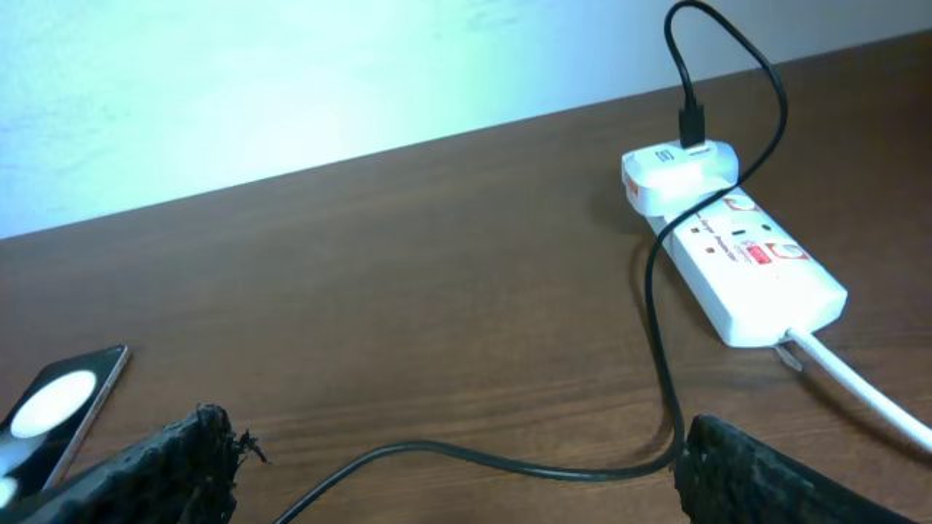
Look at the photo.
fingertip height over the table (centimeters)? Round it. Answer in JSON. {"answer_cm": 14}
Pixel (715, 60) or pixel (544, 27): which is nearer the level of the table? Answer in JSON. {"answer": "pixel (715, 60)"}
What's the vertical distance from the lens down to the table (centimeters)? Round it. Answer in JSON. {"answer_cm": 22}
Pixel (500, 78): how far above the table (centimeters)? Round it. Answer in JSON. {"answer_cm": 6}
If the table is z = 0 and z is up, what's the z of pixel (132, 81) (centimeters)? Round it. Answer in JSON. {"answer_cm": 15}
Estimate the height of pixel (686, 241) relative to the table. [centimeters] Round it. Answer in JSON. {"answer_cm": 3}
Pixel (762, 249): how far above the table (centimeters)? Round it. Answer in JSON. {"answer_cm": 3}
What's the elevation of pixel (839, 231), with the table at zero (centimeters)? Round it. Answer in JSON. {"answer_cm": 0}
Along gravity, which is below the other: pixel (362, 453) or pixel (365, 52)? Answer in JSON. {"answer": "pixel (362, 453)"}
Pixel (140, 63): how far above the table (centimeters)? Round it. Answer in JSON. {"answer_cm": 16}
